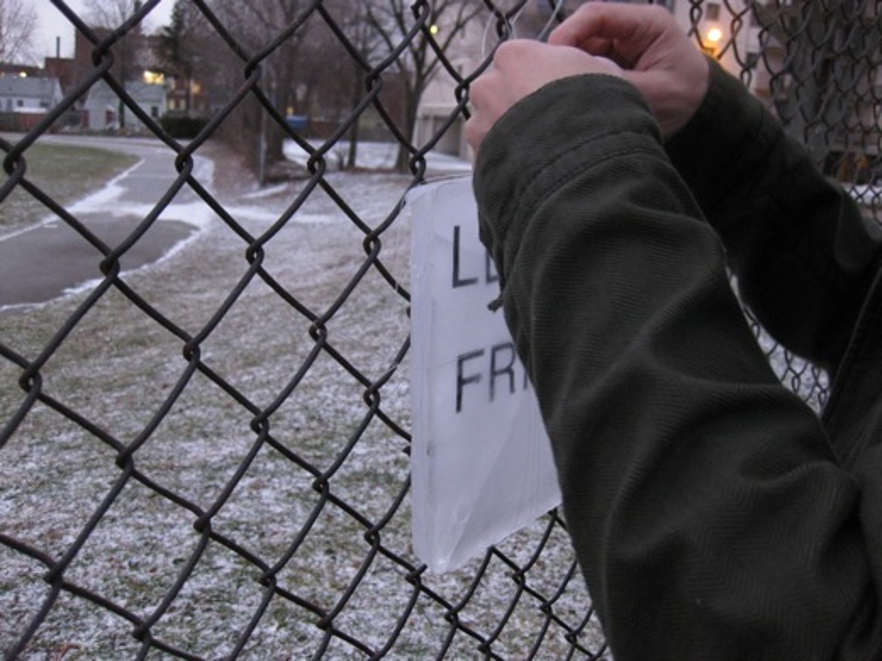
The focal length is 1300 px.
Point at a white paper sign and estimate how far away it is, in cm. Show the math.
Position in the image: (465, 394)
Edge pixels: (445, 180), (482, 549)
Size in the image = √((482 − 445)² + (549 − 180)²) = 371 px
Actual size ≈ 27.7 cm
Depth = focal length × actual size / size in the image = 1300 × 27.7 / 371 = 97.1 cm
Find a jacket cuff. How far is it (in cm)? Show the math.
Position in the image: (553, 149)
Edge pixels: (479, 214), (630, 83)
Size in the image = √((630 − 479)² + (214 − 83)²) = 200 px
Actual size ≈ 11.5 cm
Depth = focal length × actual size / size in the image = 1300 × 11.5 / 200 = 74.8 cm
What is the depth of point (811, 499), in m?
0.676
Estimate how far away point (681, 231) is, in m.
0.714
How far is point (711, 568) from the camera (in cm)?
66.8
